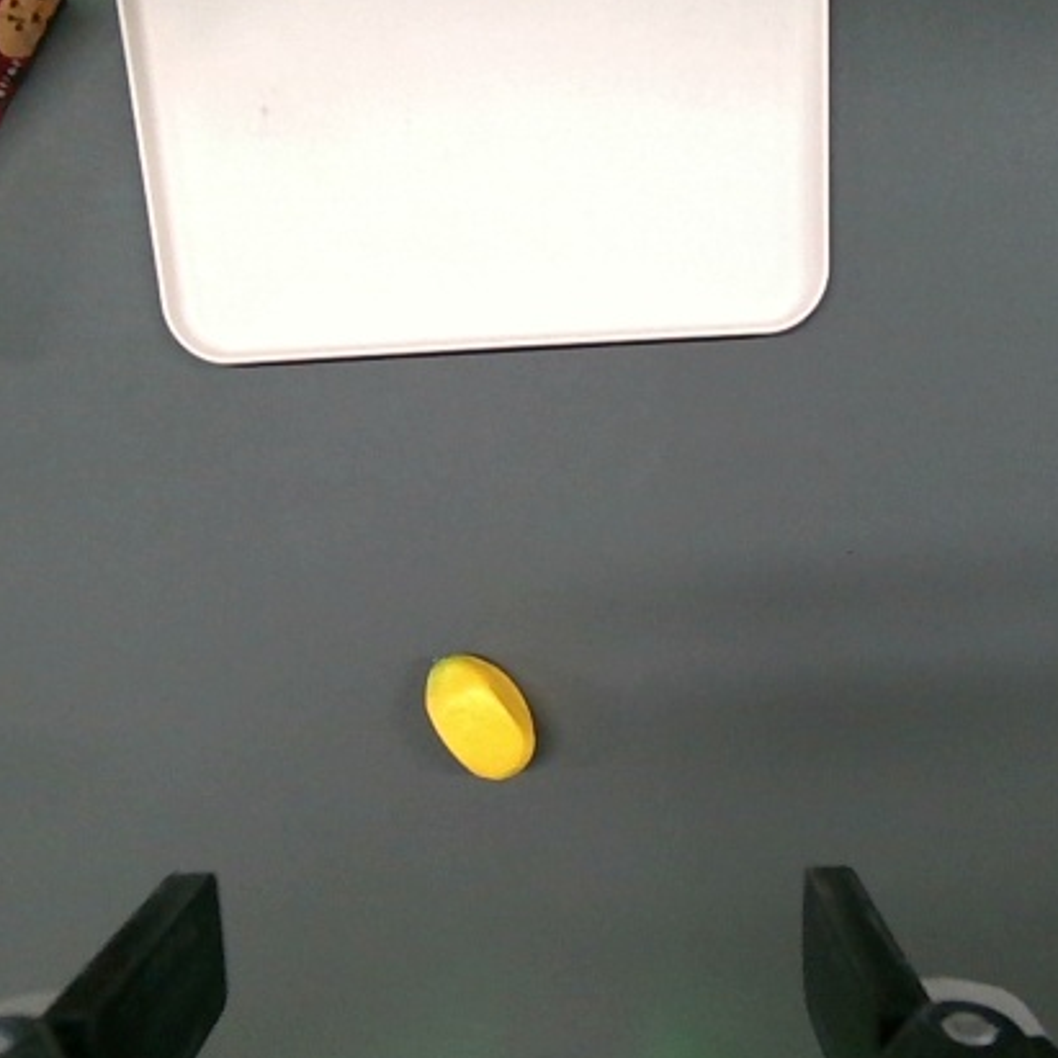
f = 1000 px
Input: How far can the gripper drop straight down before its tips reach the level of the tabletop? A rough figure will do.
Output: 44 centimeters.
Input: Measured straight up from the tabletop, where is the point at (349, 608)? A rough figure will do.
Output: 0 centimeters.
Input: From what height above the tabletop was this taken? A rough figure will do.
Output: 59 centimeters.
